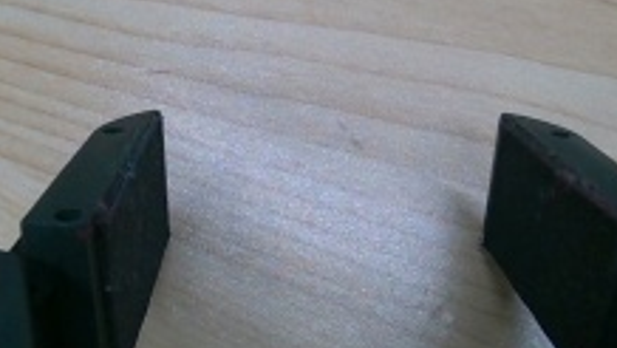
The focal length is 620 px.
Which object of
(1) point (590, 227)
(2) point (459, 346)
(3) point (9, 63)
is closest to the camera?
(1) point (590, 227)

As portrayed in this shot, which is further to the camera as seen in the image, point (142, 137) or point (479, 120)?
point (479, 120)

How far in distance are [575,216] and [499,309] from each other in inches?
1.38

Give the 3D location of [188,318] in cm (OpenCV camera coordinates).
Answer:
(-2.0, 2.3, 10.0)

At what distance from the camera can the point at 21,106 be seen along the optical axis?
116 mm

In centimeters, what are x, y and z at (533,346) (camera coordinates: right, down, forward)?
(3.6, 2.7, 10.1)

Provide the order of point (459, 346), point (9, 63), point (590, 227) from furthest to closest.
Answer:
point (9, 63), point (459, 346), point (590, 227)

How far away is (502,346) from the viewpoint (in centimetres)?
10.1

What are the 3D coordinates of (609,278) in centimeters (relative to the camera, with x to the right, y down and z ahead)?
(3.1, 1.1, 6.6)

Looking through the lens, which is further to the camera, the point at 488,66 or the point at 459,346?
the point at 488,66

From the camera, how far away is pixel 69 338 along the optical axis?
0.222 ft

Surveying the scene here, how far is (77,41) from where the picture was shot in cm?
12.4

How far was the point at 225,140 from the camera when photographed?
0.12 metres

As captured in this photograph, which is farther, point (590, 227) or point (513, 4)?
point (513, 4)

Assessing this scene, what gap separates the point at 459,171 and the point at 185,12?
0.07 m

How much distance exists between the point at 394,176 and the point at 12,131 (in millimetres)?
72

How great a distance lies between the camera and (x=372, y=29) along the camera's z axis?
0.422ft

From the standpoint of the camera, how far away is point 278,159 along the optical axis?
0.11 m

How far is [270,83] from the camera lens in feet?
0.40

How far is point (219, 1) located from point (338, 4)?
26mm

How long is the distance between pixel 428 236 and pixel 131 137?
0.05 meters

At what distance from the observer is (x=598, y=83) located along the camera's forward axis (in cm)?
12.5

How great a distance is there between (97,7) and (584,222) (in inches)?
4.08
